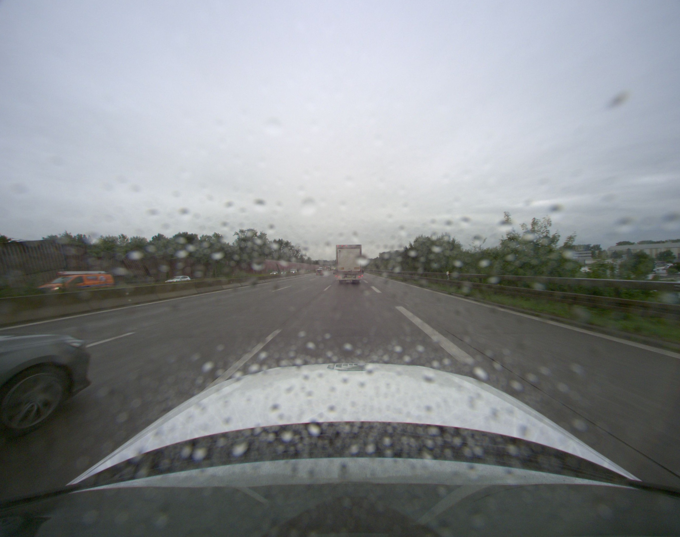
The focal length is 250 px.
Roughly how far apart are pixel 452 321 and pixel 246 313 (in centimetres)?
672

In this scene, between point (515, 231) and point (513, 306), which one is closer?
point (513, 306)

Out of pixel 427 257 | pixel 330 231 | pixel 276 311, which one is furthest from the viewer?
pixel 427 257

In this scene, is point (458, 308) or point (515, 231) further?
point (515, 231)

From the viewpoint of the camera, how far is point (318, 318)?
25.6 feet

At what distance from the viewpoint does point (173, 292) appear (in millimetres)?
14906

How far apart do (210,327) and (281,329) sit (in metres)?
2.01

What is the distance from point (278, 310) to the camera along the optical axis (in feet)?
31.0

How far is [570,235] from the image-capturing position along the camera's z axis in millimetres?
17604

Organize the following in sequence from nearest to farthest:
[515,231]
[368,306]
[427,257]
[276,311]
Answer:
[276,311] < [368,306] < [515,231] < [427,257]

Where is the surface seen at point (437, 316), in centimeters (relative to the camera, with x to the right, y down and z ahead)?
(290, 151, 794)

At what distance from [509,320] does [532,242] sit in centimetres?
1488

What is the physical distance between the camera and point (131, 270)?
36.8 m

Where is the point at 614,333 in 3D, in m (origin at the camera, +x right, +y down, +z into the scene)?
(5.98, 1.46, 5.64)

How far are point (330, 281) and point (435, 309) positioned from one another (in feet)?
53.6

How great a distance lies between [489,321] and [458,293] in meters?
7.46

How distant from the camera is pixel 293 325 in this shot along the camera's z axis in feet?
22.7

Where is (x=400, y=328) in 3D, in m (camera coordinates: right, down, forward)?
(1.42, 1.53, 6.42)

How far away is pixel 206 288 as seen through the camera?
18.3 metres

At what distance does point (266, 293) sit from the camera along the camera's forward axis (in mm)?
16856

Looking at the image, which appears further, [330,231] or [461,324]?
[330,231]

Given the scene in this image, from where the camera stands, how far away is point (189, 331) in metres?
6.43

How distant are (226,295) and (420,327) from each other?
13.2 meters
